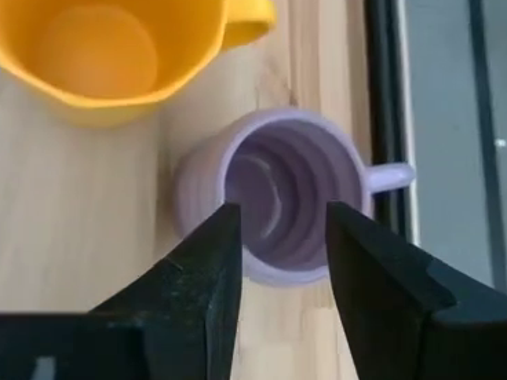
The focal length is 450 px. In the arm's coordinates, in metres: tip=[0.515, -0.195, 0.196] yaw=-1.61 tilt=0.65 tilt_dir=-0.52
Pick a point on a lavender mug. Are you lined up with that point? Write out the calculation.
Lavender mug: at (284, 201)
Going straight down, the gripper lands at: (173, 228)
Error right in the image: about 0.072 m
Error up in the image: about 0.017 m
Image right, in the arm's axes = (cos(yaw), sin(yaw)) = (cos(-1.61), sin(-1.61)) = (-0.039, -0.999)
Image up, in the arm's axes = (-sin(yaw), cos(yaw)) = (0.999, -0.039)
Move = error right * image right + error up * image up = 0.072 * (-0.039, -0.999) + 0.017 * (0.999, -0.039) = (0.014, -0.073) m
Target = tip + move = (0.515, -0.195) + (0.014, -0.073) = (0.529, -0.268) m
Length of the move = sqrt(0.014^2 + (-0.073)^2) = 0.074 m
Lined up (within 0.02 m)? 0.074 >= 0.02, so no
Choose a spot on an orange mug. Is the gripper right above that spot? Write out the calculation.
Orange mug: at (91, 7)
Going straight down, the gripper lands at: (173, 228)
Error right in the image: about -0.052 m
Error up in the image: about 0.113 m
Image right, in the arm's axes = (cos(yaw), sin(yaw)) = (cos(-1.61), sin(-1.61)) = (-0.039, -0.999)
Image up, in the arm's axes = (-sin(yaw), cos(yaw)) = (0.999, -0.039)
Move = error right * image right + error up * image up = -0.052 * (-0.039, -0.999) + 0.113 * (0.999, -0.039) = (0.115, 0.048) m
Target = tip + move = (0.515, -0.195) + (0.115, 0.048) = (0.630, -0.147) m
Length of the move = sqrt(0.115^2 + 0.048^2) = 0.125 m
Lined up (within 0.02 m)? 0.125 >= 0.02, so no
